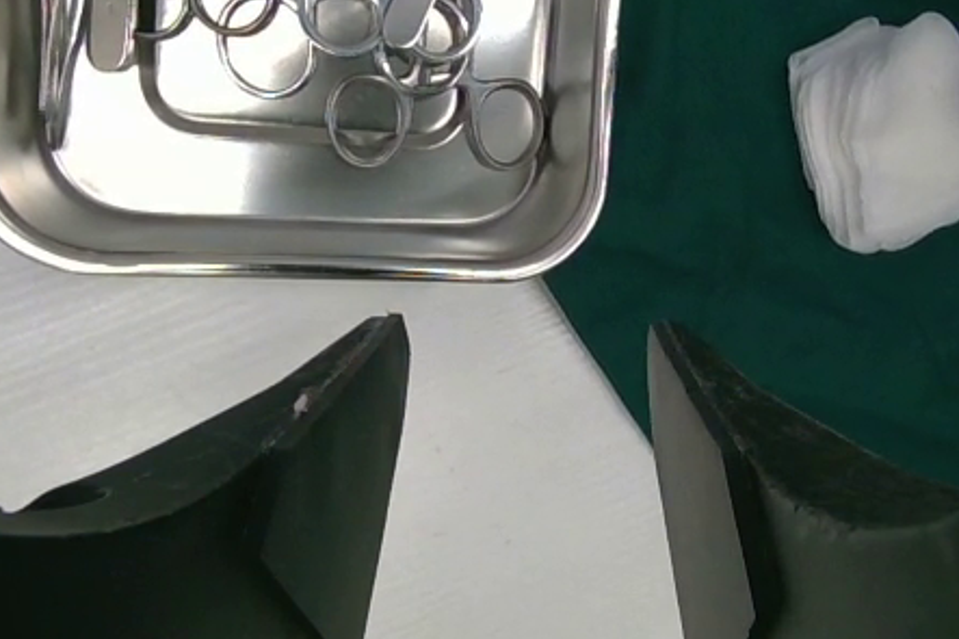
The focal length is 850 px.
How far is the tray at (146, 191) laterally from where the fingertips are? left by 11.4 cm
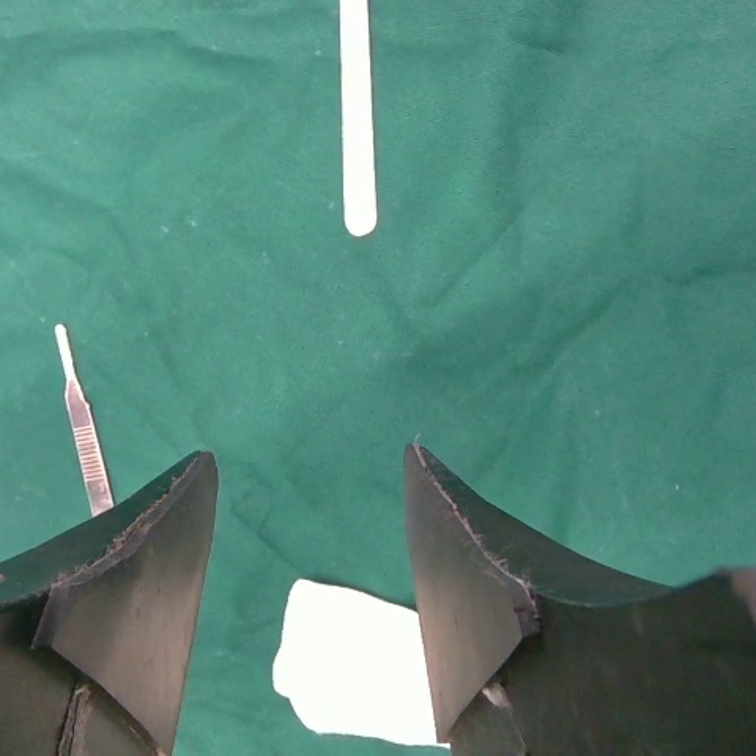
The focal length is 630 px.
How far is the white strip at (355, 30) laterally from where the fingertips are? right by 1.5 cm
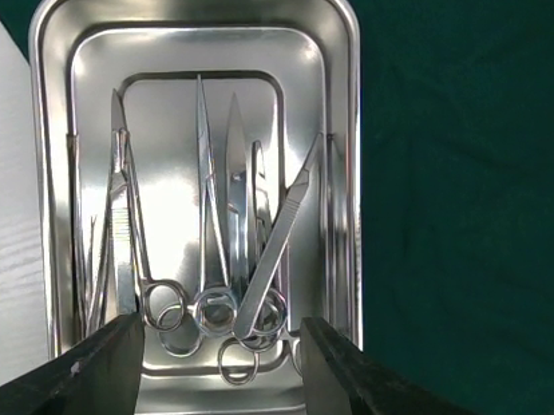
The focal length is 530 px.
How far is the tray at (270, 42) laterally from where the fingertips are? right by 2.4 cm
